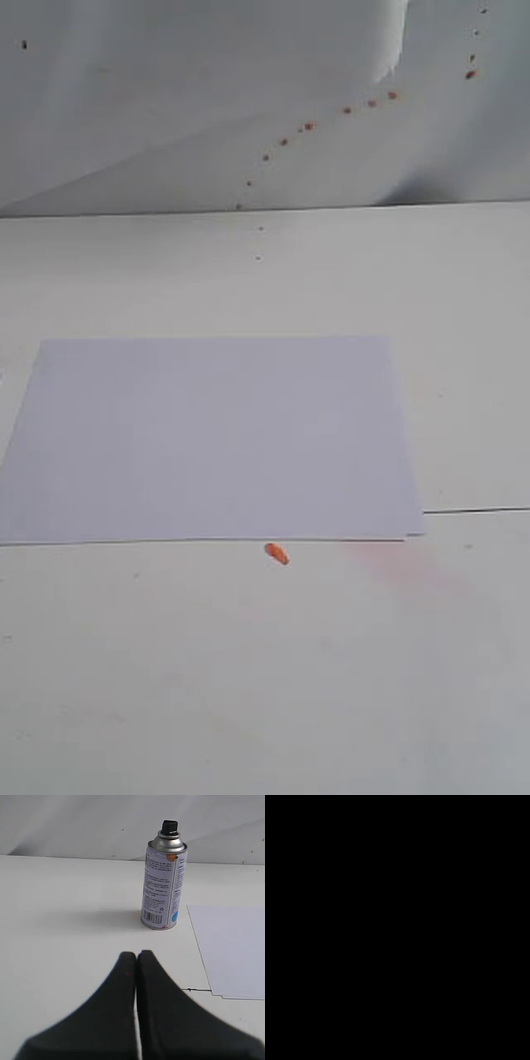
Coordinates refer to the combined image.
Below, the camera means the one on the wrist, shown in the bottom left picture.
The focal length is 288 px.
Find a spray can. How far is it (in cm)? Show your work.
Location: (163, 883)
Edges: (158, 929), (170, 820)
Size in the image = √((170 − 158)² + (929 − 820)²) = 110 px
Actual size ≈ 16.5 cm
Distance from the camera = focal length × actual size ÷ size in the image = 288 × 16.5 ÷ 110 = 43.2 cm
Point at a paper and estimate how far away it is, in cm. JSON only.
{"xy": [258, 951], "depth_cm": 42.7}
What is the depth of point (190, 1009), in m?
0.075
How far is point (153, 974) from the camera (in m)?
0.098
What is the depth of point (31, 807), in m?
0.624
